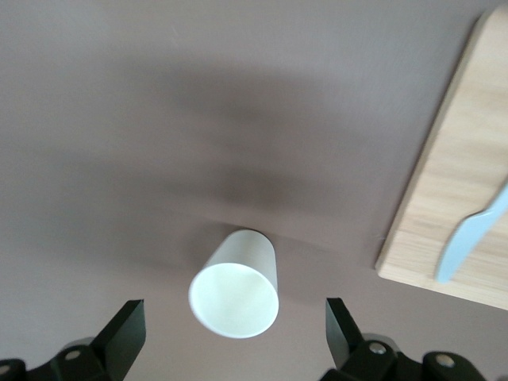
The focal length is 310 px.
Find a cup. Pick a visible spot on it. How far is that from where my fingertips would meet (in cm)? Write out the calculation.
Where the fingertips would meet: pixel (235, 303), depth ≈ 16.4 cm
Cup: pixel (234, 313), depth ≈ 28.0 cm
Ahead = object depth − fingertip depth = 28.0 − 16.4 = 11.6 cm
Right of the fingertips ≈ -0.9 cm
Down from the fingertips ≈ 5.2 cm
Distance = √(ahead² + right² + down²) = √(11.6² + (-0.9)² + 5.2²) = 12.7 cm
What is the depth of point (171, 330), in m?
0.38
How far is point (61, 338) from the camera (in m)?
0.41
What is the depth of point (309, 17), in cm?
24.2
